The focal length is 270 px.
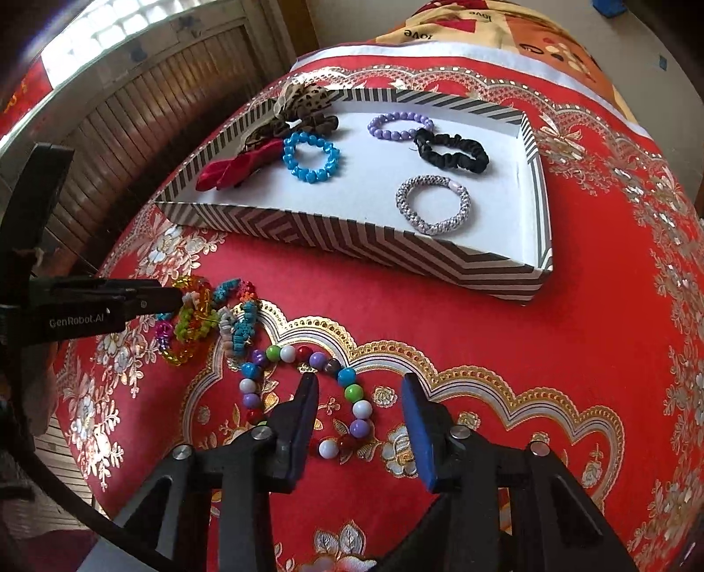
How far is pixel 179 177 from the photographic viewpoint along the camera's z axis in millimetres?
219

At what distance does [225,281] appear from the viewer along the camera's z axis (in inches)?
7.24

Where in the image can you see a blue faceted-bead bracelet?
(310,156)

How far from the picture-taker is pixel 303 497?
115mm

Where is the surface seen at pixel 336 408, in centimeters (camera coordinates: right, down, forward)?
(-0.9, 5.0, 13.4)

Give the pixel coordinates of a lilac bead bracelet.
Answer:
[398,126]

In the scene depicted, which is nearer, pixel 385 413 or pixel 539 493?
pixel 539 493

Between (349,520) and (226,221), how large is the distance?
21.1cm

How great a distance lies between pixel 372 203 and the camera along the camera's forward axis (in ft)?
0.622

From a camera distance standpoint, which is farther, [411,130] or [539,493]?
[411,130]

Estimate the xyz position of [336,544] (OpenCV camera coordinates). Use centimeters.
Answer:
(-0.9, 11.8, 10.0)

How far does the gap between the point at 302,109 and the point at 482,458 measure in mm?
351

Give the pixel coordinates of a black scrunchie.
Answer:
(451, 150)

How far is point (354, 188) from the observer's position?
200 millimetres

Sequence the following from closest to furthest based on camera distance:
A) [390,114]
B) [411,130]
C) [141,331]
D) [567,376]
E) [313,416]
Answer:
[313,416] → [567,376] → [141,331] → [411,130] → [390,114]

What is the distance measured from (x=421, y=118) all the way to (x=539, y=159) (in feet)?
0.489

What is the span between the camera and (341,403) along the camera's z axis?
5.29 inches

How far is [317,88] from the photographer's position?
0.833 feet

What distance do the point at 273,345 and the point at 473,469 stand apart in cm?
12.1

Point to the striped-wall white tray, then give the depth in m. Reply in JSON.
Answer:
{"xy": [352, 247], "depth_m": 0.156}

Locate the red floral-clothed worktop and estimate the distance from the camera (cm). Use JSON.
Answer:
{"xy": [440, 317], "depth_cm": 14.6}

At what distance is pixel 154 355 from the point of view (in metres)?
0.169

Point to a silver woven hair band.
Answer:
(434, 209)
